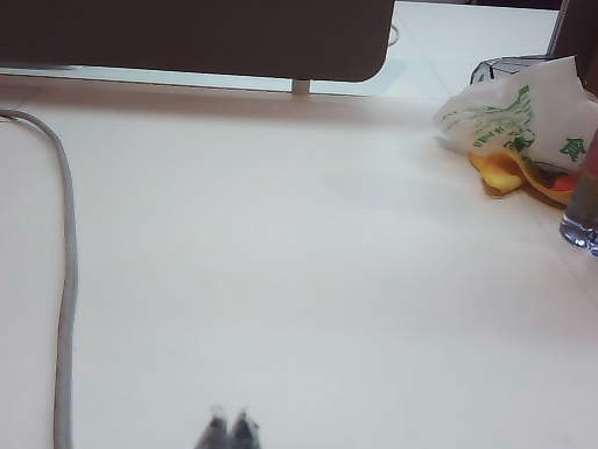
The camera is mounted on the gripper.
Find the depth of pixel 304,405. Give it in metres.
0.272 metres.
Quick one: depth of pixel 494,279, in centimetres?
37.1 centimetres.
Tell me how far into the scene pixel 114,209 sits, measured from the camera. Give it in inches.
16.5 inches.
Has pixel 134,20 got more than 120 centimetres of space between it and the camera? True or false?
False.
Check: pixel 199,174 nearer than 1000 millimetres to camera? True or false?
True.
